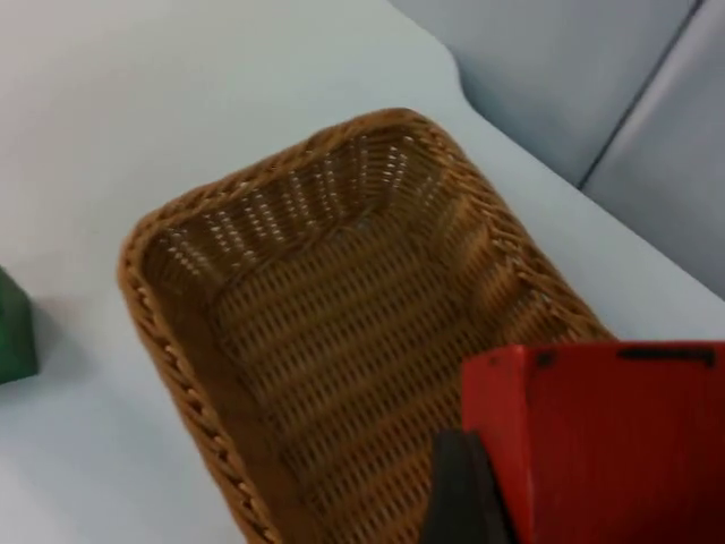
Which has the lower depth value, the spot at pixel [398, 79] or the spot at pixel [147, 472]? The spot at pixel [147, 472] sits closer.
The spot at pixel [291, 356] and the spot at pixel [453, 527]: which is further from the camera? The spot at pixel [291, 356] is the farther one.
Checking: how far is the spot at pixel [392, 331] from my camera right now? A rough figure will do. About 40 centimetres from the camera.
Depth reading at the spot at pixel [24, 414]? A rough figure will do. Around 38 centimetres.
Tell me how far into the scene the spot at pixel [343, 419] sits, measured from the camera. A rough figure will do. Its depth is about 37 centimetres.
